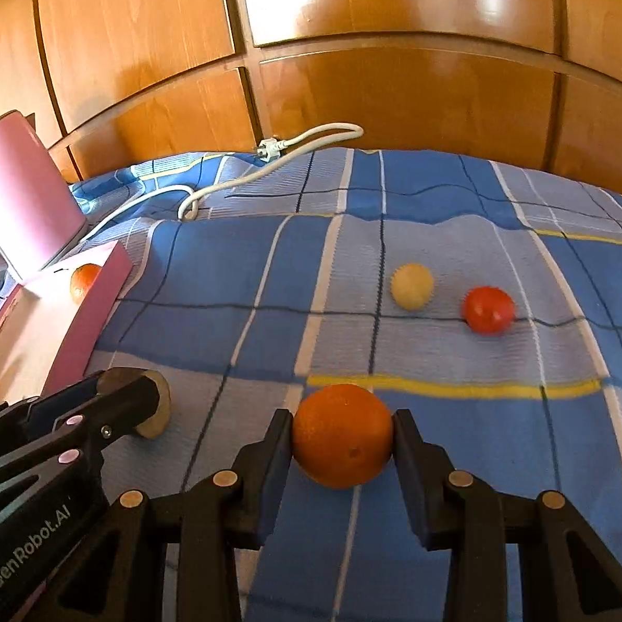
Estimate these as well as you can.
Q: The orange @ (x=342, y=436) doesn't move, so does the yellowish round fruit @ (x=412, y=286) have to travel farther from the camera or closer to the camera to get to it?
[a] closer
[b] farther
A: a
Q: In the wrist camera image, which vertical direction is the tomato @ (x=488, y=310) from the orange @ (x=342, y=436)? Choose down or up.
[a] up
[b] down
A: a
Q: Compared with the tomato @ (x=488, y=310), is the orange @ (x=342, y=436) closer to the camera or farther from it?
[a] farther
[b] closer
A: b
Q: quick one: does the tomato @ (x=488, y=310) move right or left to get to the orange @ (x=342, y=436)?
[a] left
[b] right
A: a
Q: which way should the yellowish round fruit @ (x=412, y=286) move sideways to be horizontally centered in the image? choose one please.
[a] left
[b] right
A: a
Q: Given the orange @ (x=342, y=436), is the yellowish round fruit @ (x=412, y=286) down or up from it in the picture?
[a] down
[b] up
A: b
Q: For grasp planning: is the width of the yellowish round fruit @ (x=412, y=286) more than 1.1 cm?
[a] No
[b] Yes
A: b
